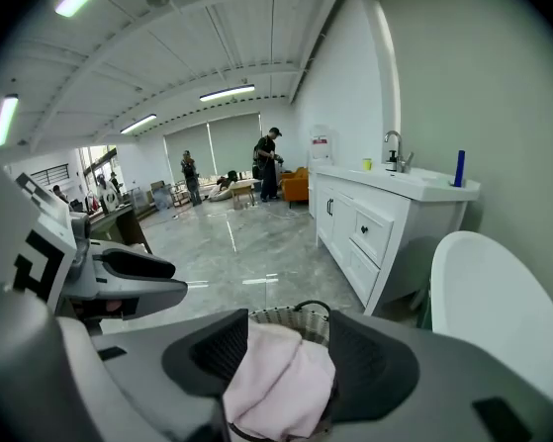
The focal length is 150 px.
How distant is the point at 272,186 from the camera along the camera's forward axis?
3685 mm

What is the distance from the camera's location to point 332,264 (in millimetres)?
1234

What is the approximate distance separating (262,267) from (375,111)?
1694 millimetres

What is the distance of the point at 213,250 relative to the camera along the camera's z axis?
176.1cm

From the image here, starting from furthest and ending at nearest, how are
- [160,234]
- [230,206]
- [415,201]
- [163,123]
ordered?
[163,123]
[230,206]
[160,234]
[415,201]

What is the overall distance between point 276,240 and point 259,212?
128.5 centimetres

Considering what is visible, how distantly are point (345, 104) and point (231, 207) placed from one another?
3.056 metres

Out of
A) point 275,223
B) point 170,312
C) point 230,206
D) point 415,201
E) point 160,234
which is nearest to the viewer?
point 415,201

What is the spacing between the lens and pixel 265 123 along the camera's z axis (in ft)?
15.040

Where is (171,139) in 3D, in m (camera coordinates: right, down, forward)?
(-3.754, -2.984, 4.559)

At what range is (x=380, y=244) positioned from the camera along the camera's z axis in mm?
519

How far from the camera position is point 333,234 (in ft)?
3.438

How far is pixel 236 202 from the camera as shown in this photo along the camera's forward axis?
3.881 metres

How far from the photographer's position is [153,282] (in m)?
0.112

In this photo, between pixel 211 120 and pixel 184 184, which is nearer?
pixel 211 120

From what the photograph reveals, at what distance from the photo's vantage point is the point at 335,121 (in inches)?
68.28

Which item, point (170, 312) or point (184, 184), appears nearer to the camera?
point (170, 312)

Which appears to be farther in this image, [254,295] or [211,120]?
[211,120]

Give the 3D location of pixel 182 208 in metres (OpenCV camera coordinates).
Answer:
(-3.119, -0.477, 4.597)

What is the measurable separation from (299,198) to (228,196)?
8.880 feet

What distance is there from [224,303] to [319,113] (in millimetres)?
3020

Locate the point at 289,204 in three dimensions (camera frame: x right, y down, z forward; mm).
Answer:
(268, -355, 3146)

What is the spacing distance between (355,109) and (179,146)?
18.612 ft
